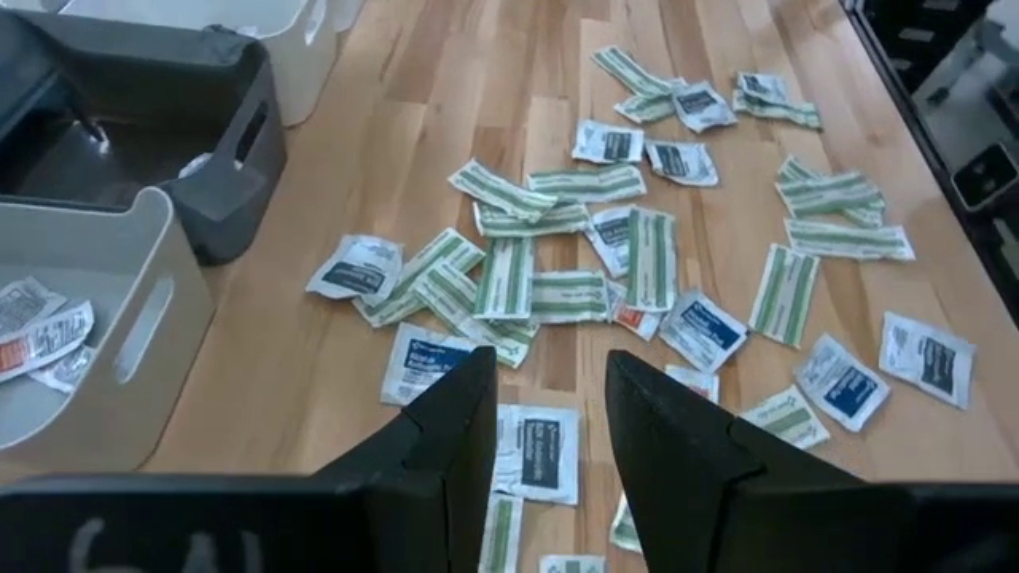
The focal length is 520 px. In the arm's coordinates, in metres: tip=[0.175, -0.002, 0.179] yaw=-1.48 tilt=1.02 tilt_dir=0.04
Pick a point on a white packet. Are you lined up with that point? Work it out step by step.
White packet: pixel (925, 355)
Going straight down, the gripper lands at: (505, 558)
Error right in the image ≈ 0.277 m
Error up in the image ≈ 0.122 m
Image right, in the arm's axes = (cos(yaw), sin(yaw)) = (cos(-1.48), sin(-1.48)) = (0.091, -0.996)
Image up, in the arm's axes = (-sin(yaw), cos(yaw)) = (0.996, 0.091)
Move = error right × image right + error up × image up = 0.277 × (0.091, -0.996) + 0.122 × (0.996, 0.091) = (0.147, -0.265) m
Target = tip + move = (0.175, -0.002) + (0.147, -0.265) = (0.322, -0.267) m
Length of the move = √(0.147² + (-0.265)²) = 0.303 m
Lined up (within 0.02 m)? 0.303 ≥ 0.02, so no
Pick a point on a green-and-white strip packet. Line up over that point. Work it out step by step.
Green-and-white strip packet: pixel (486, 185)
Going straight down, the gripper lands at: (505, 558)
Error right in the image ≈ -0.017 m
Error up in the image ≈ 0.251 m
Image right, in the arm's axes = (cos(yaw), sin(yaw)) = (cos(-1.48), sin(-1.48)) = (0.091, -0.996)
Image up, in the arm's axes = (-sin(yaw), cos(yaw)) = (0.996, 0.091)
Move = error right × image right + error up × image up = -0.017 × (0.091, -0.996) + 0.251 × (0.996, 0.091) = (0.248, 0.040) m
Target = tip + move = (0.175, -0.002) + (0.248, 0.040) = (0.423, 0.038) m
Length of the move = √(0.248² + 0.040²) = 0.251 m
Lined up already (within 0.02 m)? 0.251 ≥ 0.02, so no
